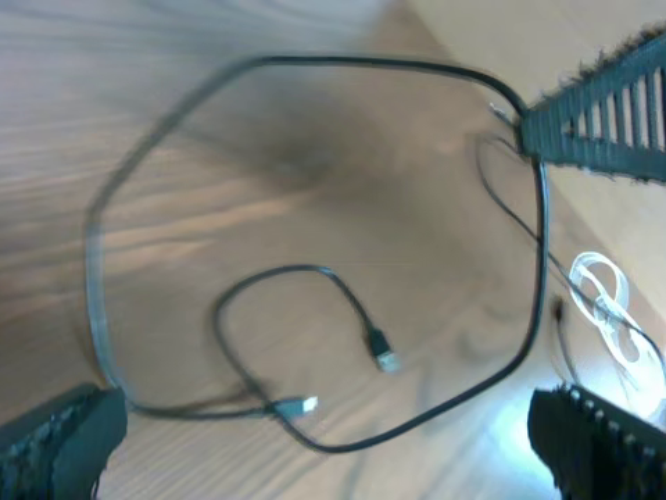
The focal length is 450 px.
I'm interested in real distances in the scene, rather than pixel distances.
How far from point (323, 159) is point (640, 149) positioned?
0.332 meters

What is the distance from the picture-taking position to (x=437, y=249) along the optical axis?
0.493 metres

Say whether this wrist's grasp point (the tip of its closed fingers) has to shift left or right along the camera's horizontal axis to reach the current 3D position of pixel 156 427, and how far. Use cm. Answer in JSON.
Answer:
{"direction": "left", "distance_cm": 10.0}

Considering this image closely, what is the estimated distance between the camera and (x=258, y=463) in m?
0.278

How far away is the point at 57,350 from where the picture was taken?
248 millimetres

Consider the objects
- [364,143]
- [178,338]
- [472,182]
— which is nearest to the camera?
[178,338]

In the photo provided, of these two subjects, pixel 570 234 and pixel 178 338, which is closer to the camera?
pixel 178 338

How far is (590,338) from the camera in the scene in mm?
582

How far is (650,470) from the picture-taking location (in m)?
0.064

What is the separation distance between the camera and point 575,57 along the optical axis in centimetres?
70.5

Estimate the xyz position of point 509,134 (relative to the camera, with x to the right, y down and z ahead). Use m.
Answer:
(0.308, -0.202, 0.785)

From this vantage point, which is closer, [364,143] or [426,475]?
[426,475]

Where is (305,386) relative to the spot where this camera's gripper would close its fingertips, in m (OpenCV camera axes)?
(-0.018, 0.064, 0.227)

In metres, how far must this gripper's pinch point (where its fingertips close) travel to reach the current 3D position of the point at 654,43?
0.158

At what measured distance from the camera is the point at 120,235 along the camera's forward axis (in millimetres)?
302

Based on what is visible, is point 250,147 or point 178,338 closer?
point 178,338

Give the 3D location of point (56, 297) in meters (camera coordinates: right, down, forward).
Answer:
(-0.162, 0.028, 0.261)

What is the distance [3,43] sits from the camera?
325 millimetres

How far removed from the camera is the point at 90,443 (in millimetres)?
80

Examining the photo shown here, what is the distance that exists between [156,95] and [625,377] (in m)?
0.638

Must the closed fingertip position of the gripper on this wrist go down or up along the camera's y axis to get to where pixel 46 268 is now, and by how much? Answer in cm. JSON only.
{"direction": "up", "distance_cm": 2.3}

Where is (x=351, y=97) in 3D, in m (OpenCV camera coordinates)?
(0.023, -0.186, 0.552)

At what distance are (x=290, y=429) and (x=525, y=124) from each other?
0.769 ft

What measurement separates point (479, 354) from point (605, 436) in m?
0.391

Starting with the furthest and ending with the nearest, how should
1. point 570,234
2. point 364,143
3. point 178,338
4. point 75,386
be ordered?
point 570,234 > point 364,143 > point 178,338 > point 75,386

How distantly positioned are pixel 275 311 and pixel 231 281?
0.132ft
